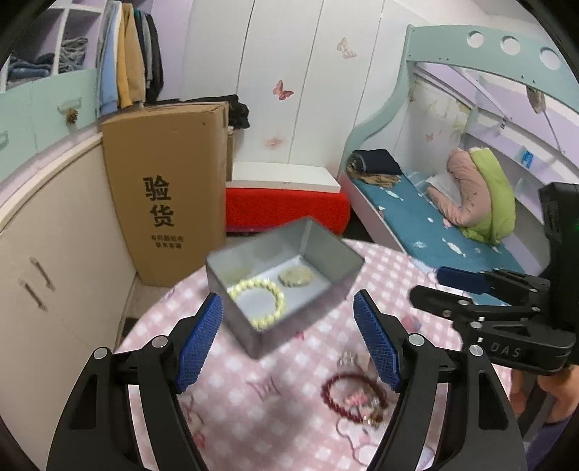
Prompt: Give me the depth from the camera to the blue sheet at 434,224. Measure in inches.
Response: 43.1 inches

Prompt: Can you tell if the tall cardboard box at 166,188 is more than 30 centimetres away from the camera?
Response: yes

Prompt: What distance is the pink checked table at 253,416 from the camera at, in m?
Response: 0.153 metres

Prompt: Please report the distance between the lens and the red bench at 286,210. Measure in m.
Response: 1.285 metres

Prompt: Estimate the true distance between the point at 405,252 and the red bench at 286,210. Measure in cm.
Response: 69.8 centimetres

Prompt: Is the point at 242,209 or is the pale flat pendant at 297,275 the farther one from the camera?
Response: the point at 242,209

